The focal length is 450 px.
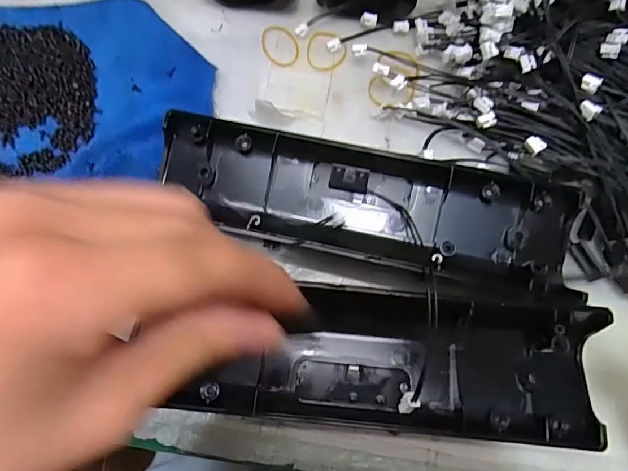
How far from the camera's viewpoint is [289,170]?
0.277 meters

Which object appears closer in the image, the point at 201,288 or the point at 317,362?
the point at 201,288

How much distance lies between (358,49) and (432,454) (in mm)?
247

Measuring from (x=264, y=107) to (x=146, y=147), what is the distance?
7.8cm

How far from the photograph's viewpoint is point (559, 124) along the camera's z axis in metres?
0.261

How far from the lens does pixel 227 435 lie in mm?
244

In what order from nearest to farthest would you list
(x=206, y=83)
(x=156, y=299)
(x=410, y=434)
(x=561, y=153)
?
1. (x=156, y=299)
2. (x=410, y=434)
3. (x=561, y=153)
4. (x=206, y=83)

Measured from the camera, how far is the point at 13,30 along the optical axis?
30.4cm

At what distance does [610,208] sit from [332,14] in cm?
21.6

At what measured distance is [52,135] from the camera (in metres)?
0.290

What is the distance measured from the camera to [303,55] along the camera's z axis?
0.310 m

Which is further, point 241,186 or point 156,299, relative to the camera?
point 241,186

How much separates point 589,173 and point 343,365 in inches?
7.05

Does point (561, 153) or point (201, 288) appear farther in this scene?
point (561, 153)

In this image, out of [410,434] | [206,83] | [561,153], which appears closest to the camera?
[410,434]

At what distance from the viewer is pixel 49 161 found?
0.283 metres

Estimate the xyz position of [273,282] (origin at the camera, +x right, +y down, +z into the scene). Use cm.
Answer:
(-1.2, 1.4, 13.3)

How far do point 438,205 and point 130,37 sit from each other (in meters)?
0.232

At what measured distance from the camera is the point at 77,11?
0.314m

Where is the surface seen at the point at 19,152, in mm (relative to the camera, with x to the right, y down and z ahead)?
(-186, -52, 284)

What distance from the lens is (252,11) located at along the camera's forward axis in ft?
1.058

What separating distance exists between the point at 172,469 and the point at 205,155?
0.314 metres

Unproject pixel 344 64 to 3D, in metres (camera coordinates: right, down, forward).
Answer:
(0.021, -0.117, 0.309)
